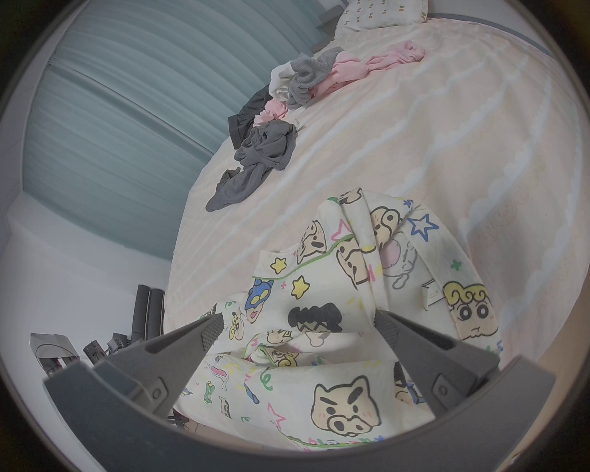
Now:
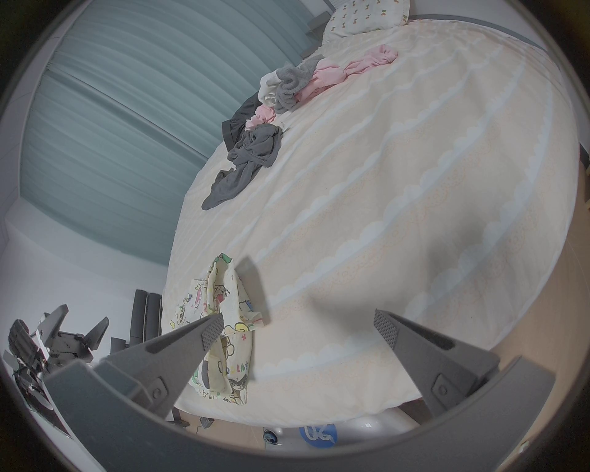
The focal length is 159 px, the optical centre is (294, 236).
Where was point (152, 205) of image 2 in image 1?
[156, 200]
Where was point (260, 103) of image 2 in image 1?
[270, 97]
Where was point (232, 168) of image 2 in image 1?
[239, 168]
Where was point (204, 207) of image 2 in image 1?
[208, 209]
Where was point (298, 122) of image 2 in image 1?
[315, 120]
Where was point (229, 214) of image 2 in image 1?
[236, 220]
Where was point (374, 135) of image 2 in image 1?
[412, 145]
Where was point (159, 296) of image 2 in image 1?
[162, 293]
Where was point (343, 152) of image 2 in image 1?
[375, 162]
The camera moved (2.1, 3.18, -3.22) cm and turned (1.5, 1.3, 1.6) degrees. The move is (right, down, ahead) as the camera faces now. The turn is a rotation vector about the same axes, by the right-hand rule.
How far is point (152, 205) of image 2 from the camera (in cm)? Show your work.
Match in image 1: (156, 200)
Lens distortion: too large to triangulate
Depth: about 134.2 cm
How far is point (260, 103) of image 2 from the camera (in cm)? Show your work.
Match in image 1: (270, 97)
Lens distortion: too large to triangulate
Depth: about 48.2 cm
